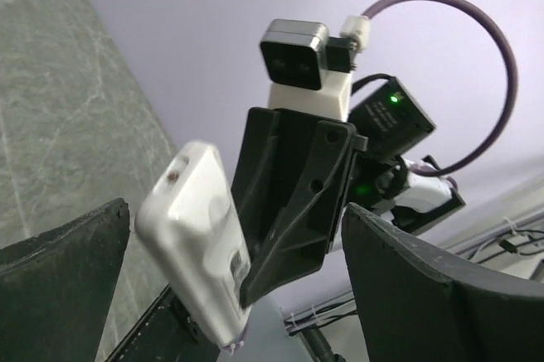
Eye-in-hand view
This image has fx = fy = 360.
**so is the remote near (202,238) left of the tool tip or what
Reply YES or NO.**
YES

